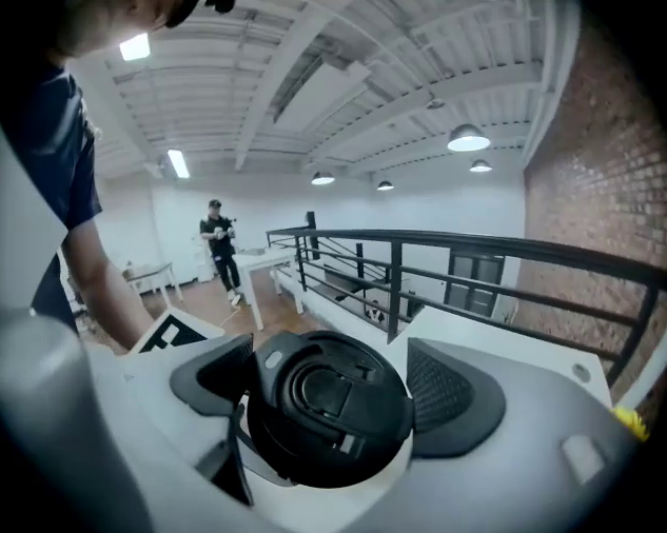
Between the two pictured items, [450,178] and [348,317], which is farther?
[450,178]

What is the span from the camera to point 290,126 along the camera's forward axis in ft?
6.14

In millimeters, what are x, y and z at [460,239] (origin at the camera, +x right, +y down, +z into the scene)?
(574, -117, 600)

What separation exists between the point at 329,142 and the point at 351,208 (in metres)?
2.64

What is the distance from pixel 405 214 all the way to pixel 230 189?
5407 mm

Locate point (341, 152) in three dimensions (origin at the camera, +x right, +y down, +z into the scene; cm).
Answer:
(24.0, -311.8, 375.3)

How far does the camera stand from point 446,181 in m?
3.82

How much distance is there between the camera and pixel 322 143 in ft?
10.22

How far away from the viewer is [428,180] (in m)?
4.21

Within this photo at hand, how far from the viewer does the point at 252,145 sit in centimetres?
269.3

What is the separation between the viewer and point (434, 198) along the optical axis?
4251 mm

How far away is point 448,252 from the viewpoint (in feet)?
13.39

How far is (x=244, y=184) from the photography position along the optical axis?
3.40 metres

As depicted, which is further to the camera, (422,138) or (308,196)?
(308,196)

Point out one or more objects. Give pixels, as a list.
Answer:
- black lid (327,409)

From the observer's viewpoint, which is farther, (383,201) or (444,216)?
(383,201)

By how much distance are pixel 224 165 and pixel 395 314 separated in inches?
180.76

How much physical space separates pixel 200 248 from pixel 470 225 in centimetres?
706.2
